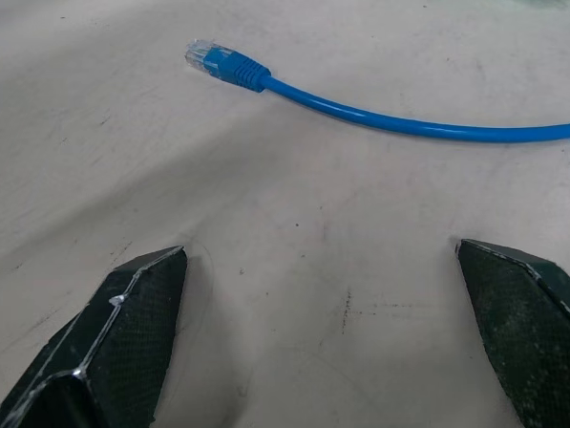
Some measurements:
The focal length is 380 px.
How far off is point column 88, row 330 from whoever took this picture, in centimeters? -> It's roughly 6.2 cm from the lens.
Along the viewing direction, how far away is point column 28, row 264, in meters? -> About 0.110 m from the camera.
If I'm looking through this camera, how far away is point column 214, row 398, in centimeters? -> Point column 214, row 398 sits about 8.7 cm away.
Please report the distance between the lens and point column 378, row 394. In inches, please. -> 3.4 in.
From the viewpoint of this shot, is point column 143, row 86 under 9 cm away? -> No
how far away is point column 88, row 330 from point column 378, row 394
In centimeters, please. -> The distance is about 6.3 cm.
